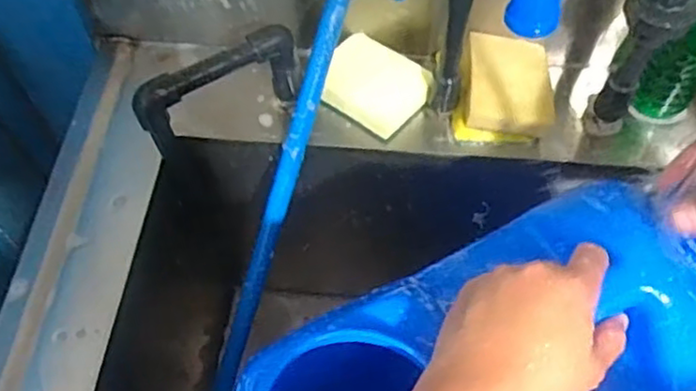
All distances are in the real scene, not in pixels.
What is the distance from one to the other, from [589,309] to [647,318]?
0.069 m

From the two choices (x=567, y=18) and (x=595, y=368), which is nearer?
(x=595, y=368)

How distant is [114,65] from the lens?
70.4 centimetres

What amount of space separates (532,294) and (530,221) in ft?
0.408

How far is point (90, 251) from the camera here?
60.0 cm

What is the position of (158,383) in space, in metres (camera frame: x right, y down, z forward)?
(-0.226, 0.223, 0.770)

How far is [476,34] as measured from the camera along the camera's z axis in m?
0.653

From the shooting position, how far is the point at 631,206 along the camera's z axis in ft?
1.400

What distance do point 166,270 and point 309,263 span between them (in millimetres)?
317

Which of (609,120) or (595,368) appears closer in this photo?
(595,368)

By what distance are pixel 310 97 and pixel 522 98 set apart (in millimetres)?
190

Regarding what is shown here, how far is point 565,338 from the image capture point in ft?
1.121

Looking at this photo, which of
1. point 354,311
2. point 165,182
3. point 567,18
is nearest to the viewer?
point 354,311

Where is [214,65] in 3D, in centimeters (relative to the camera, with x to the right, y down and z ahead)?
(-11.7, -11.2, 59.1)

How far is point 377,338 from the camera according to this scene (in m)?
0.392

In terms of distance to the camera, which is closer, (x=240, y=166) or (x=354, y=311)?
(x=354, y=311)

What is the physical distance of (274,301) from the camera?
0.944 m

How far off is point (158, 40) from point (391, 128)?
0.287 m

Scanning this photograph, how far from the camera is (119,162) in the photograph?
660mm

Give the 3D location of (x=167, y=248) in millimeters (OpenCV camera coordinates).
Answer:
(-182, 53, 664)

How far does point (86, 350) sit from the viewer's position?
0.543 m

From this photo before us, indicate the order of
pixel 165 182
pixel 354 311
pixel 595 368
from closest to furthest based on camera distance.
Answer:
pixel 595 368, pixel 354 311, pixel 165 182

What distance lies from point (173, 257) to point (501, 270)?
41.5 centimetres
